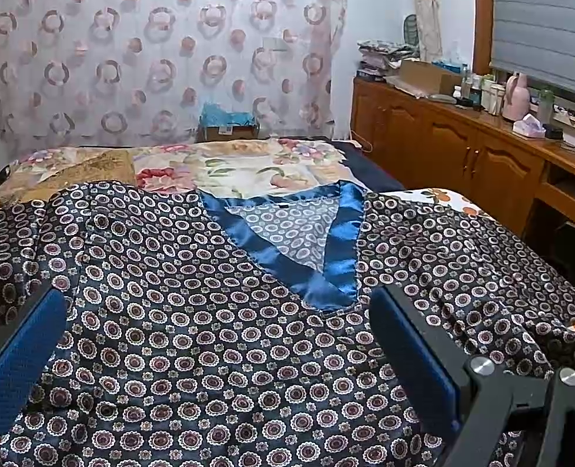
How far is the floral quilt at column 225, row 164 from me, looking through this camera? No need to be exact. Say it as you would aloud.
One thousand two hundred seventy-seven millimetres.

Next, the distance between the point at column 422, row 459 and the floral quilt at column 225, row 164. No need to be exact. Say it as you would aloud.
One thousand one hundred ninety-eight millimetres.

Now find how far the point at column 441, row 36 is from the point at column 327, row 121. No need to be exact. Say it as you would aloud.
Nine hundred forty-four millimetres.

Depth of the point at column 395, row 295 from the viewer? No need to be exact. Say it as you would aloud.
One hundred eight millimetres.

